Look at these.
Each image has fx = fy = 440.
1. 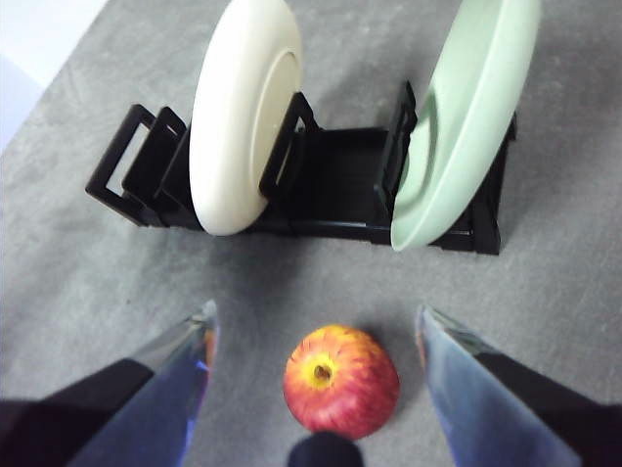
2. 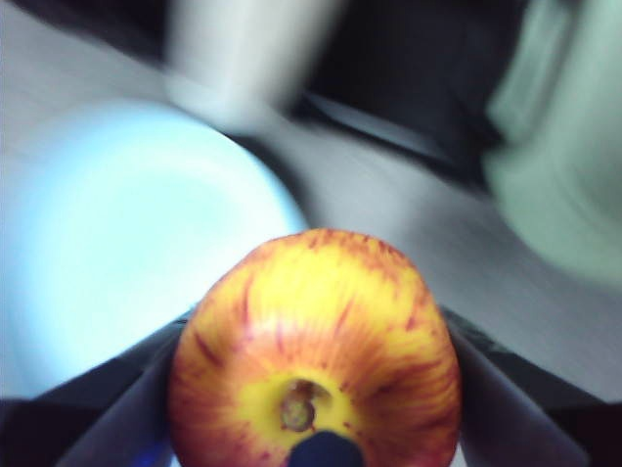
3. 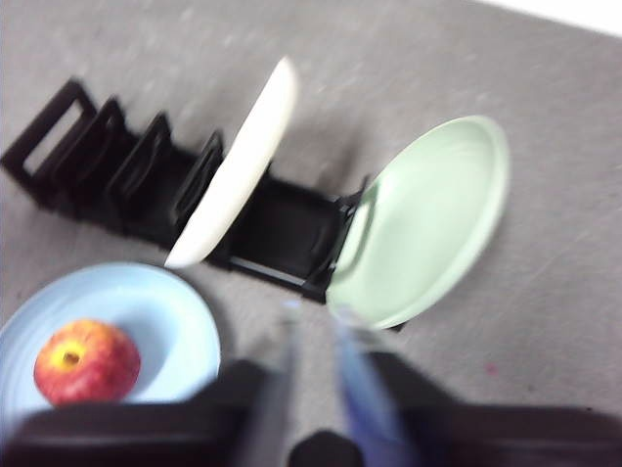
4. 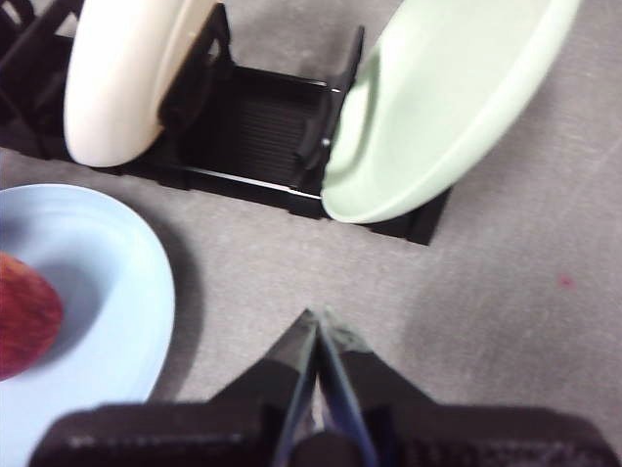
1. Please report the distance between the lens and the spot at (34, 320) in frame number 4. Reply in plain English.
Roughly 249mm from the viewpoint.
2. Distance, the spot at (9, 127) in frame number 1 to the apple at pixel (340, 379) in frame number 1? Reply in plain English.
Around 856mm, point to point.
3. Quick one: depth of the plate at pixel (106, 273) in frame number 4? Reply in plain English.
Estimated at 299mm.
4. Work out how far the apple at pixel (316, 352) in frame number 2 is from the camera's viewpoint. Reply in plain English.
That's 83mm.
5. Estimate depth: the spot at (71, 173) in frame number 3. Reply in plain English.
That's 442mm.
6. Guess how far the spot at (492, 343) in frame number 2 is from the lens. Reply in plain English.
Close to 108mm.
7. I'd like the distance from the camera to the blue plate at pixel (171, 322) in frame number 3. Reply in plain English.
I'd say 422mm.
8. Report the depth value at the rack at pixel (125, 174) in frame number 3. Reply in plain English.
424mm, roughly.
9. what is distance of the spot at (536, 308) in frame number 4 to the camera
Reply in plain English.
Approximately 277mm.
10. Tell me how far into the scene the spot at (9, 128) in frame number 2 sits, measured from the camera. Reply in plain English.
Looks like 319mm.
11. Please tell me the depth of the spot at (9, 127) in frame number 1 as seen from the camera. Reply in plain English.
Estimated at 834mm.
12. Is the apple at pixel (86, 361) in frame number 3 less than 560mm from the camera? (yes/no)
Yes.
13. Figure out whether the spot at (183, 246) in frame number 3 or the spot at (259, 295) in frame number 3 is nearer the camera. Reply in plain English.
The spot at (183, 246) in frame number 3 is in front.
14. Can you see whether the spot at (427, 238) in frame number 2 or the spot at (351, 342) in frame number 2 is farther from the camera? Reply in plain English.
The spot at (427, 238) in frame number 2 is the farther one.
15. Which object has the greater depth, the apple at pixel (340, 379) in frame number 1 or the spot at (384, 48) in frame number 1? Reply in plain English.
The spot at (384, 48) in frame number 1, it's more distant.
